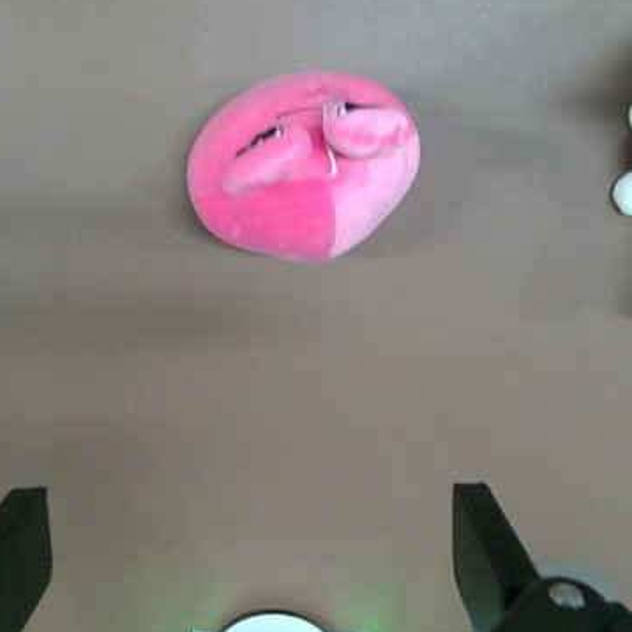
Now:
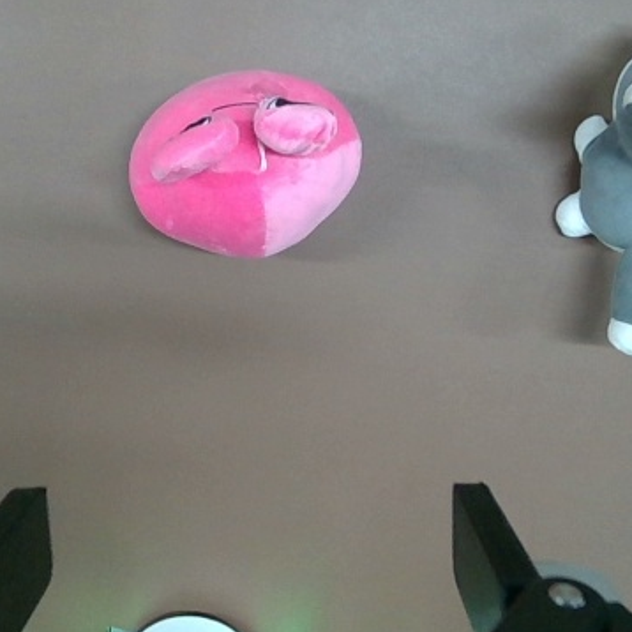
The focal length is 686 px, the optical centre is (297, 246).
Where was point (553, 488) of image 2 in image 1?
[623, 464]
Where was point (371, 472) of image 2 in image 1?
[441, 461]
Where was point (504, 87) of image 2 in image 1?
[555, 69]
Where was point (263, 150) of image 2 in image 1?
[333, 156]
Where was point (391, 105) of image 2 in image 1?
[442, 95]
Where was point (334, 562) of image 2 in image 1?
[409, 551]
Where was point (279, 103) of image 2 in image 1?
[348, 107]
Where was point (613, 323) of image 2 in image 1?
out of view
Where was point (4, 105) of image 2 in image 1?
[53, 123]
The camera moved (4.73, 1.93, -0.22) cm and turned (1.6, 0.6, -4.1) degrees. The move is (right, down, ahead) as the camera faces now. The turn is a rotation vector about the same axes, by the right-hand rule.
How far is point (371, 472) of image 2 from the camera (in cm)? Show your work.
Match in image 1: (441, 461)
Lens distortion: small
Without the rotation = (441, 461) rotated by (-1.6, -0.6, 4.1) degrees = (418, 491)
Shift in x = 418 - 371 = 47 px
Pixels from centre = 418 - 297 = 121 px
Depth = (focal length · move right - pixels from centre · move ahead) / shift = (686 · 4.73 - 121 · (-0.22)) / 47 = (3244.78 - (-26.62)) / 47 = 3271.4 / 47 = 69.6 cm
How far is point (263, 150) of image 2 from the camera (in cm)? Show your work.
Match in image 1: (333, 156)
Lens distortion: small
Without the rotation = (333, 156) rotated by (-1.6, -0.6, 4.1) degrees = (331, 178)
Shift in x = 331 - 263 = 68 px
Pixels from centre = 331 - 297 = 34 px
Depth = (focal length · move right - pixels from centre · move ahead) / shift = (686 · 4.73 - 34 · (-0.22)) / 68 = (3244.78 - (-7.48)) / 68 = 3252.26 / 68 = 47.8 cm
